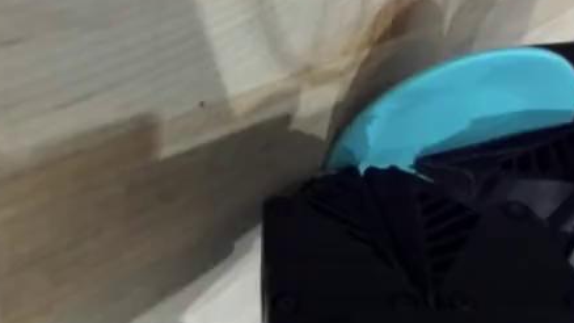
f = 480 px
In this photo, of the spot at pixel column 345, row 135 and the spot at pixel column 68, row 170, the one closer to the camera is the spot at pixel column 68, row 170.
When the blue disc at column 452, row 105 and the spot at pixel column 249, row 3 are compared by distance to the camera, the closer is the spot at pixel column 249, row 3.
Looking through the camera, the spot at pixel column 253, row 282 is about 21cm away.
Looking through the camera, the spot at pixel column 363, row 4 is about 16cm away.
Between the spot at pixel column 88, row 154 and the spot at pixel column 195, row 246, the lens is nearest to the spot at pixel column 88, row 154.
